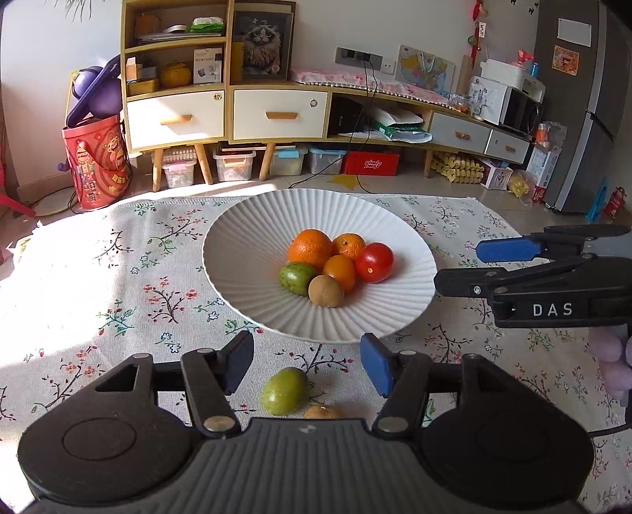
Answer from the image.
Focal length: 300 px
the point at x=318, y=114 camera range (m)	1.03
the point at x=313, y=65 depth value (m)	1.12
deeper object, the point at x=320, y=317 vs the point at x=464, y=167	point at x=464, y=167
